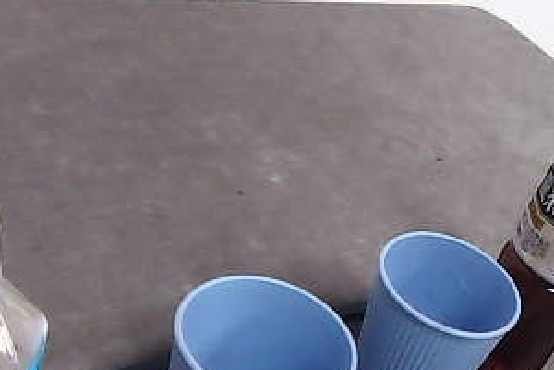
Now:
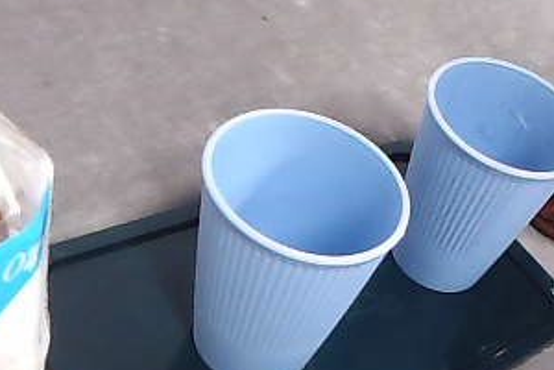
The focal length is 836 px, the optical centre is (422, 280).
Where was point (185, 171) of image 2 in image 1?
[158, 327]
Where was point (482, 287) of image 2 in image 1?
out of view
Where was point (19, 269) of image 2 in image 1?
out of view
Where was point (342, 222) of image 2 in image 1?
out of view
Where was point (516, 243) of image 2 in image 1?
out of view
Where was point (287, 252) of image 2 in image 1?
out of view
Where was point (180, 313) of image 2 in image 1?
out of view
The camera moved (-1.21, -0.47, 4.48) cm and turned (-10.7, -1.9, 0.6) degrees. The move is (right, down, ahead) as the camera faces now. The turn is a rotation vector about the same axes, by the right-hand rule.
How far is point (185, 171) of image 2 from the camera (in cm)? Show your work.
Same point in image 1: (158, 327)
Lens distortion: small
With the camera's turn undone = (158, 327) rotated by (10.7, 1.9, -0.6) degrees = (186, 173)
Parallax in y = 173 - 171 = 2 px, too small to triangulate
Estimated depth ~ 46.7 cm
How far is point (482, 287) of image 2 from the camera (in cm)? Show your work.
Same point in image 1: out of view, so can't triangulate
Estimated depth ~ 48.3 cm
